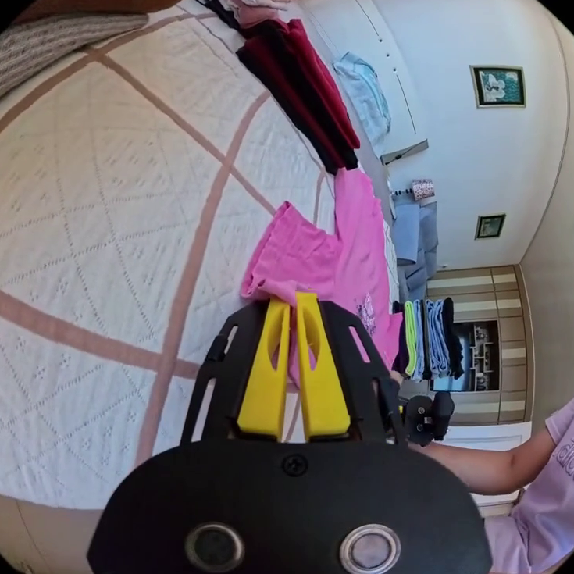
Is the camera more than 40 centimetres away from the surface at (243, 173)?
No.
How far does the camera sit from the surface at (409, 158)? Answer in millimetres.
2125 millimetres.
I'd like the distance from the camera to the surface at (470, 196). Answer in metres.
2.321 metres.
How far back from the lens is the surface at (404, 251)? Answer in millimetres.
2357 millimetres.
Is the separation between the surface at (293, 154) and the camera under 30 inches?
Yes.
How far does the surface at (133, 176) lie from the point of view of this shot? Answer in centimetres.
13.3 centimetres.
